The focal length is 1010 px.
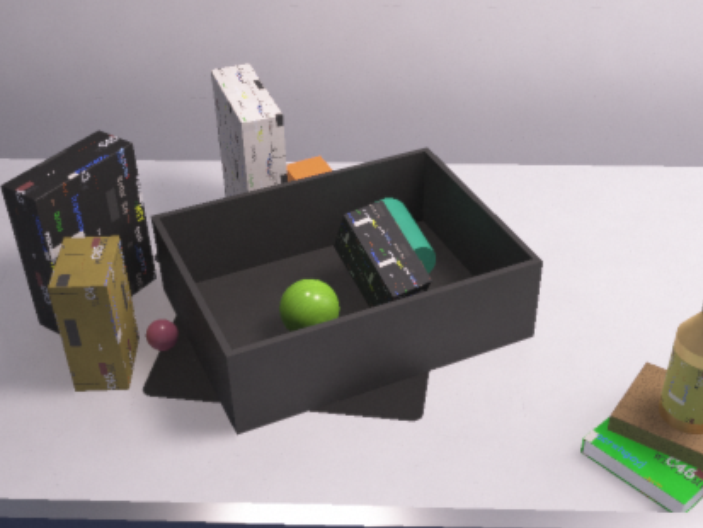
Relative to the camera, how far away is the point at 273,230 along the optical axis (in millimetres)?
1387

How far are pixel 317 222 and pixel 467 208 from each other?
0.697ft

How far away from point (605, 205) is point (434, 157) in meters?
0.296

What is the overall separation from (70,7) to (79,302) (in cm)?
72.9

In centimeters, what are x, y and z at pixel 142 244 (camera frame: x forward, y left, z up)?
(134.6, 27.7, 2.6)

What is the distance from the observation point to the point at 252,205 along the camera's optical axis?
135.0 centimetres

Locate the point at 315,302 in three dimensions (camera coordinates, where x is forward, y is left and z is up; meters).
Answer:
(1.237, 0.044, -0.047)

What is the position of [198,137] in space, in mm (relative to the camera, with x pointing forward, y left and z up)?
(1812, 272, 224)

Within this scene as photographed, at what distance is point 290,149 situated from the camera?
181.7 cm

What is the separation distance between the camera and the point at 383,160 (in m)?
1.403

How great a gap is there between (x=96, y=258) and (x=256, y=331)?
234 millimetres

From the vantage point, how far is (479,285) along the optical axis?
1186 mm

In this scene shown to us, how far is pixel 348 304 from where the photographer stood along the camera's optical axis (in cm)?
133.8

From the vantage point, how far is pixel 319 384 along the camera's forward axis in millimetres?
1164

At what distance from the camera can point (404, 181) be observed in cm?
143.6

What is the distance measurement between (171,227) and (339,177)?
0.783ft

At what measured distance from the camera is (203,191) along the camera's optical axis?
157.2 centimetres
